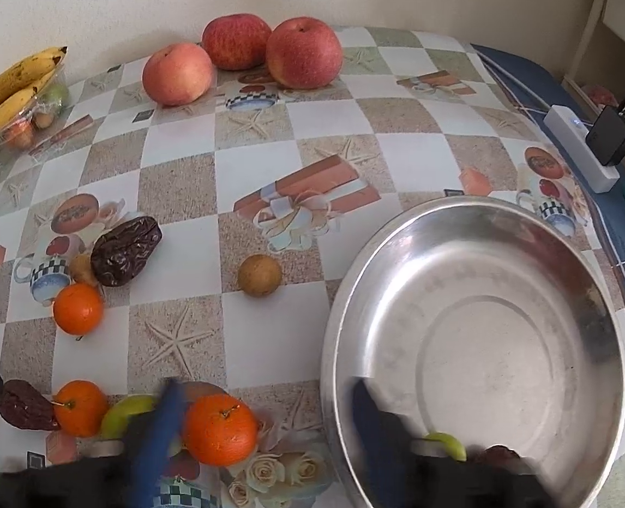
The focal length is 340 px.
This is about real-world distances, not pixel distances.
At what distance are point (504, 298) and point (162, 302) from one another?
0.764 feet

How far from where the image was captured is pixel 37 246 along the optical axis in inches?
8.51

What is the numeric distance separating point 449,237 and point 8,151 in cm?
50.9

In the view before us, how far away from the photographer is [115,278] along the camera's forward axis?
186mm

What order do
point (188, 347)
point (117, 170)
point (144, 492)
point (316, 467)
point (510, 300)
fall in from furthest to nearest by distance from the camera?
1. point (117, 170)
2. point (510, 300)
3. point (188, 347)
4. point (316, 467)
5. point (144, 492)

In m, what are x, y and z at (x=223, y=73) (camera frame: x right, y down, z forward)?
(-0.093, -0.210, 0.334)

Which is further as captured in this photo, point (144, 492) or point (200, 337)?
point (200, 337)

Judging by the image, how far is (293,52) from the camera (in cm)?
26.7

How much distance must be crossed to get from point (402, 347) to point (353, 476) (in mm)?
83

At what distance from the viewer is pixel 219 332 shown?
191mm

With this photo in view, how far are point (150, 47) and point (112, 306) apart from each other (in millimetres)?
374

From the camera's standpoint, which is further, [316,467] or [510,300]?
[510,300]

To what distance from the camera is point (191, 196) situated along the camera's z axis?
0.774 ft

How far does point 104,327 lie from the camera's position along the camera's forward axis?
0.19 m

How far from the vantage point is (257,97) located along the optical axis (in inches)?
11.75

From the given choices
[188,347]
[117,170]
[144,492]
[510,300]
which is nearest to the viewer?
[144,492]

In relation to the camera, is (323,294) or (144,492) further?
(323,294)

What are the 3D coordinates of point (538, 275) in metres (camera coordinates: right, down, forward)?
(0.171, 0.009, 0.211)

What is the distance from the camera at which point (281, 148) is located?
255mm

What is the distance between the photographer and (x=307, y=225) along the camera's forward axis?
22.7 cm

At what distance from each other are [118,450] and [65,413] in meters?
0.12

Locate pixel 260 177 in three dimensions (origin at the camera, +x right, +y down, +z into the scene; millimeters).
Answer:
(-37, -58, 242)

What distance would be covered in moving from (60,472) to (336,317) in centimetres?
13.6
